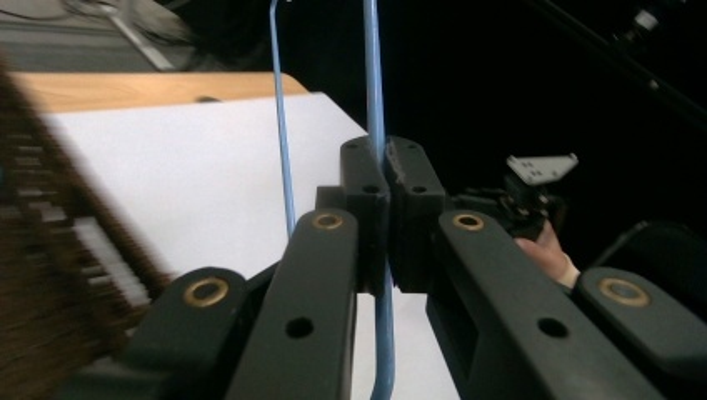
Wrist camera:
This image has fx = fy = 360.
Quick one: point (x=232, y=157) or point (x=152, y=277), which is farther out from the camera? Point (x=232, y=157).
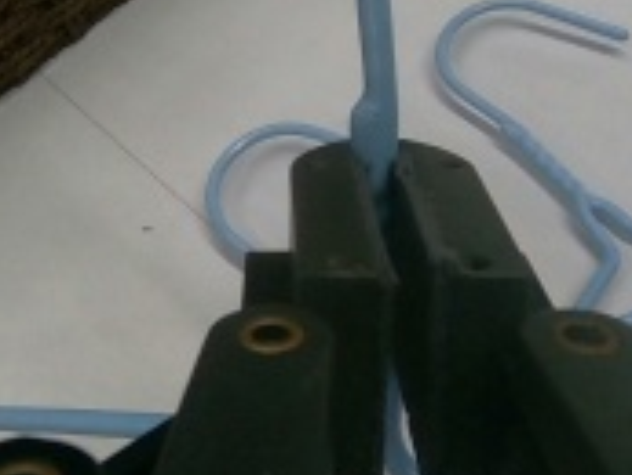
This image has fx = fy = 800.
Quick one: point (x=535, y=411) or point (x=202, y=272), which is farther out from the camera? Point (x=202, y=272).
